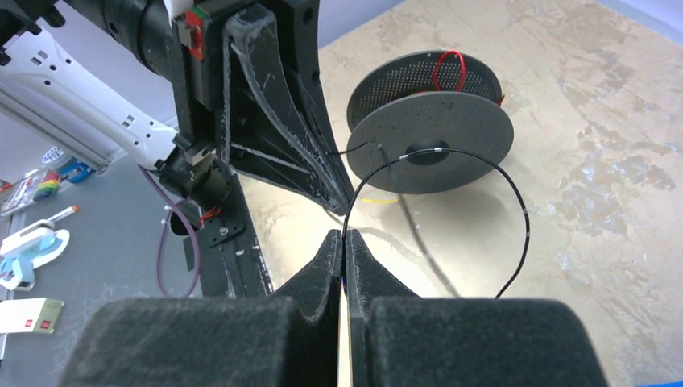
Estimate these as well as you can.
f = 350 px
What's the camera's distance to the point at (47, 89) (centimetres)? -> 39.5 centimetres
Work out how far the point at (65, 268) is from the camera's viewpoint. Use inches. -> 26.3 inches
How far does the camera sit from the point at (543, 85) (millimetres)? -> 546 millimetres
